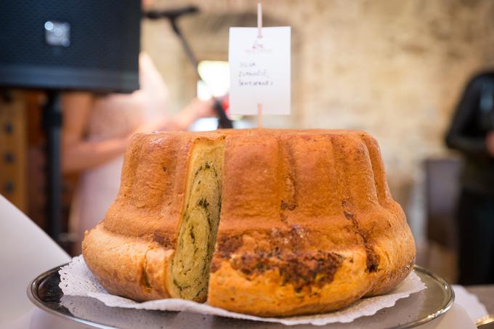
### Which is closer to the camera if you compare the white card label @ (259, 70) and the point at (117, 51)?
That's the white card label @ (259, 70).

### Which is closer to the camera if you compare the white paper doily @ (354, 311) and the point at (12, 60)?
That's the white paper doily @ (354, 311).

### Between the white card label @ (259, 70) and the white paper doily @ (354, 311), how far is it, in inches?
It's about 8.9 in.

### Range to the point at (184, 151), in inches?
25.3 in, roughly.

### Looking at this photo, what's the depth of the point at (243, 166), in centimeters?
Somewhere near 62.8 cm.

